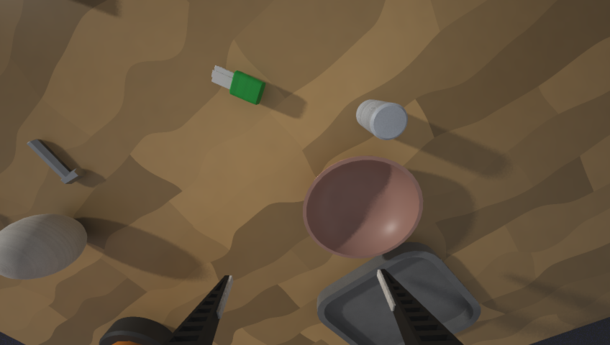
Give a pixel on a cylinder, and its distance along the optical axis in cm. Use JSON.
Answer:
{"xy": [382, 118], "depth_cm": 12.4}

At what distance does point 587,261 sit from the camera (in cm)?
21.7

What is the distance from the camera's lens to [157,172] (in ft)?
0.634

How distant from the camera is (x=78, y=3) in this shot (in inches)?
5.76

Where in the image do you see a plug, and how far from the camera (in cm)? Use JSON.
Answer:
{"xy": [239, 84], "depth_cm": 14.9}

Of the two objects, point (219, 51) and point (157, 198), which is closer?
point (219, 51)

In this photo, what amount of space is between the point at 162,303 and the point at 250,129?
0.830 ft

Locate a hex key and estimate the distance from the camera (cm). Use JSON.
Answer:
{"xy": [56, 162], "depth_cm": 18.6}

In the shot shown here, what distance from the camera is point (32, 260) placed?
6.75 inches

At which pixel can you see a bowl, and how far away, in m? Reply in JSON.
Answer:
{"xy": [362, 207], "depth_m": 0.196}

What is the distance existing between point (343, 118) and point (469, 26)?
10.4 cm

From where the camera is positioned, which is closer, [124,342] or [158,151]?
[158,151]

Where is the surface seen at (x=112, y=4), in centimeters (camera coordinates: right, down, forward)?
(-13.5, -11.8, 14.6)

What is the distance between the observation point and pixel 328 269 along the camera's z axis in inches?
9.09

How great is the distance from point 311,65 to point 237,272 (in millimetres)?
225

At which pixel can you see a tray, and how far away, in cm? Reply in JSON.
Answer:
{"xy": [371, 307], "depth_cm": 24.7}

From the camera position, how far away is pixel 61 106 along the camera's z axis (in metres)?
0.173

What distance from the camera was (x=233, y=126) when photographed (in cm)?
17.5

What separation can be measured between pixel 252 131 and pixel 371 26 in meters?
0.117

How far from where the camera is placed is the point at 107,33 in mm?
153

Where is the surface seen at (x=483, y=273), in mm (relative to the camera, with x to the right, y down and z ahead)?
(194, 110, 227)

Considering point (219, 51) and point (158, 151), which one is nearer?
point (219, 51)

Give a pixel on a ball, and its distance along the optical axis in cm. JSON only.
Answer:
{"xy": [40, 246], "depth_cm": 17.5}
